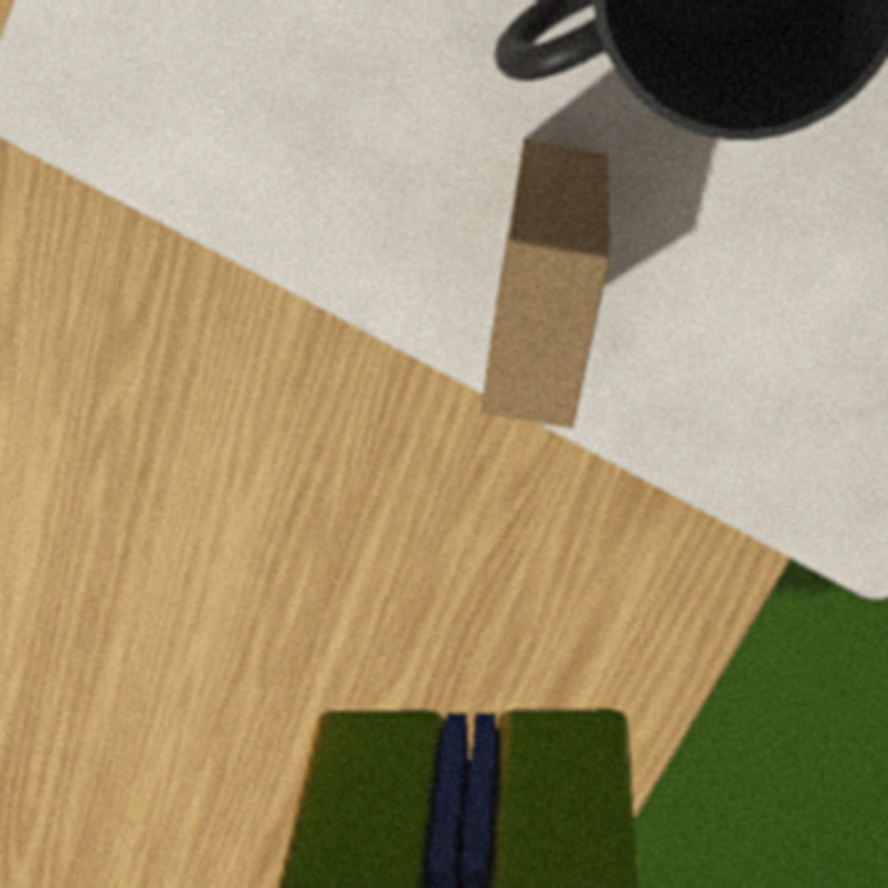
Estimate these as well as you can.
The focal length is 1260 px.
Can you tell me the distance from the gripper's fingers to the box @ (548,284)?
roughly 0.279 m
Is the surface at (294,307) positioned to the left or right of the gripper in this frame?
left
0.2 m forward along the gripper axis — would that still leave it short of the surface at (122,336)?
yes
How far to the left or right of where the gripper is pointing is the surface at (122,336)?
0.172 m to the left
what's the side-to-side gap from the fingers to the surface at (867,484)
0.140 m to the right
How far in front of the end effector tip, along its axis, is the surface at (867,484)?
roughly 0.363 m
